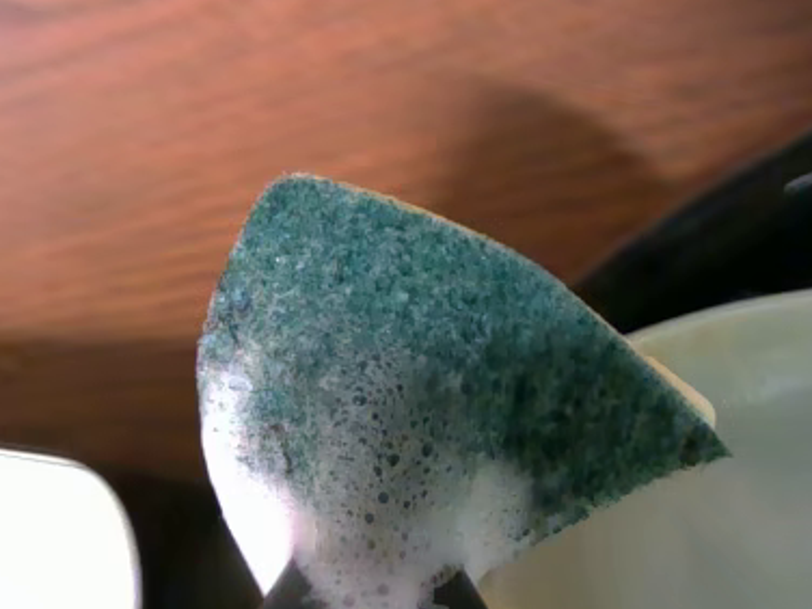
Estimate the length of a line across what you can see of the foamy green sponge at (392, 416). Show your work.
True size ≈ 5.5 cm
Endpoints: (239, 237), (513, 556)
Size in the image = sqrt((513 - 239)^2 + (556 - 237)^2) = 421 px
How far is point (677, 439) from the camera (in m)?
0.088
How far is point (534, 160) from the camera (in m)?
0.140
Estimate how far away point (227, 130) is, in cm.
18.2
